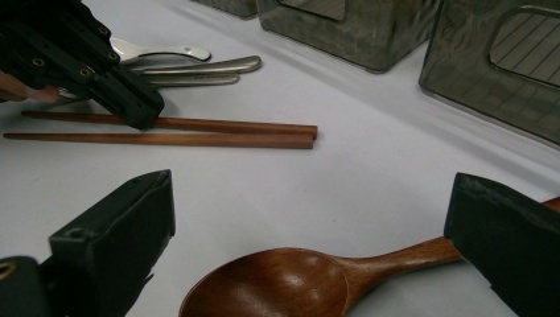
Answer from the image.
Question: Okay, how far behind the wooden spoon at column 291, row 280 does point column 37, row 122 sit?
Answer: In this image, point column 37, row 122 is behind the wooden spoon at column 291, row 280 by roughly 12.6 cm.

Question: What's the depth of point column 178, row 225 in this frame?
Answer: By my estimate, point column 178, row 225 is 15.3 cm from the camera.

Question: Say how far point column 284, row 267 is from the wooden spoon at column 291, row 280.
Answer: The direct distance between point column 284, row 267 and the wooden spoon at column 291, row 280 works out to 0.6 cm.

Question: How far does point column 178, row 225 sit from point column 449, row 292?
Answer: Point column 178, row 225 lies at a distance from point column 449, row 292 of about 12.9 cm.

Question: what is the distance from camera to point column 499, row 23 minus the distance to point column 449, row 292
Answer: The additional distance from the camera to point column 499, row 23, beyond point column 449, row 292, is 2.5 cm.

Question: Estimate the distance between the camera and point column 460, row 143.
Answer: The z-distance from the camera to point column 460, row 143 is 16.0 cm.

